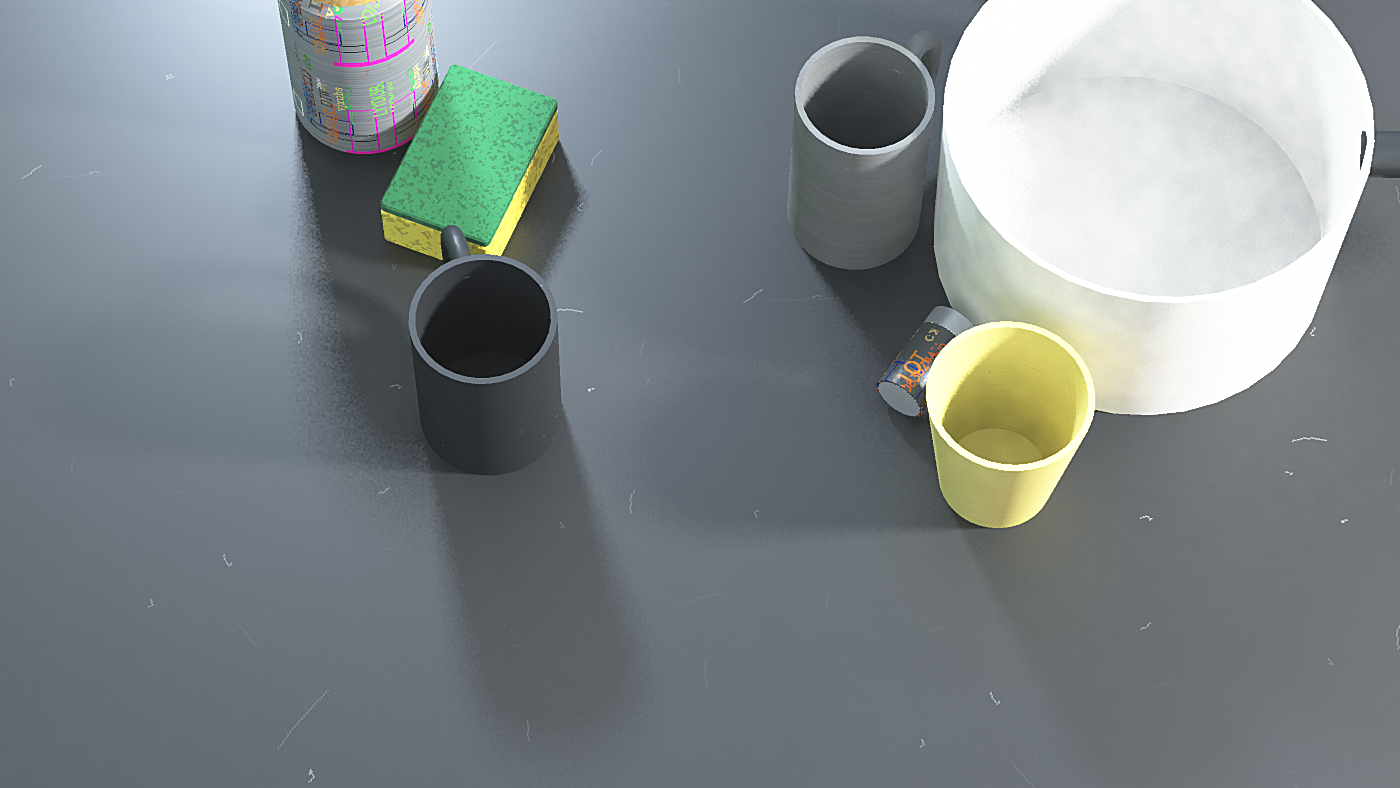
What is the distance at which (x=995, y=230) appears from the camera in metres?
1.649

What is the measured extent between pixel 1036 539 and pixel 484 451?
263mm

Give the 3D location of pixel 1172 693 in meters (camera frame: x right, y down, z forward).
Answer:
(0.218, 0.138, 1.665)

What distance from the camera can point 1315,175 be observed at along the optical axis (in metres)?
1.774

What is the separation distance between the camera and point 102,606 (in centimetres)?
167.9

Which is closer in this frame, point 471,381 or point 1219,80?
point 471,381

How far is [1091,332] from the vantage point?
166.8 cm

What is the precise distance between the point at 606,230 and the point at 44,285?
276 millimetres

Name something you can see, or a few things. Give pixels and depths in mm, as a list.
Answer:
- pot [1153,184]: 1789 mm
- mug [485,339]: 1729 mm

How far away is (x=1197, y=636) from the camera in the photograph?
167.9cm

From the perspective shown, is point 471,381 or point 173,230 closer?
point 471,381

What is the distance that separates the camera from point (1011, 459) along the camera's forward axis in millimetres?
1716

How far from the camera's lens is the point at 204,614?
167.8 centimetres

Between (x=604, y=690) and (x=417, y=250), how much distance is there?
0.251 metres

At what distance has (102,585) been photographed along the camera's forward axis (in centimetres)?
168.4

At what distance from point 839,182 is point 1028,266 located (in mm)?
108

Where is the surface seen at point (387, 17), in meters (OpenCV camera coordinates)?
(-0.147, -0.177, 1.693)
